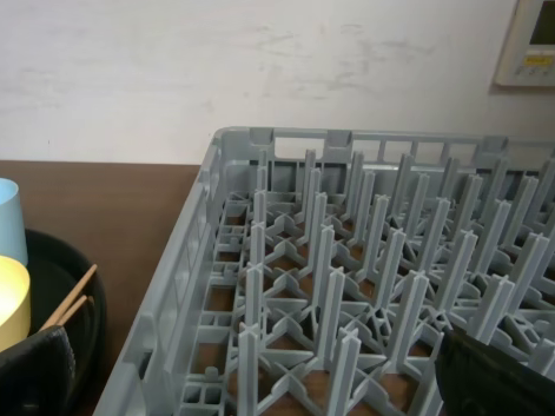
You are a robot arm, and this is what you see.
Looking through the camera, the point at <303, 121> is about 59.5 centimeters away.
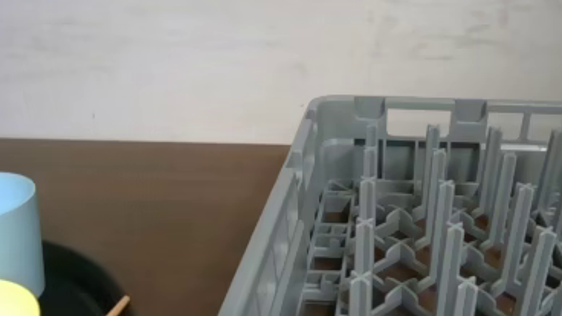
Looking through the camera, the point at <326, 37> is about 57.8 centimeters away.
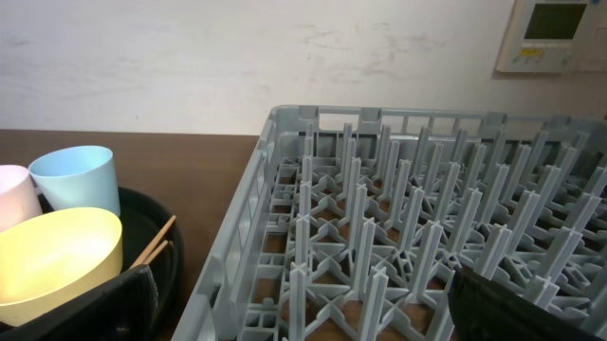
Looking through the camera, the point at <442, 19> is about 51.6 centimeters away.
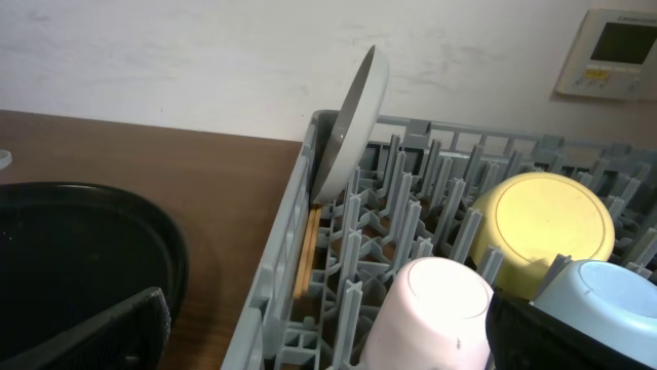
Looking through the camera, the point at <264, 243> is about 37.3 centimeters away.
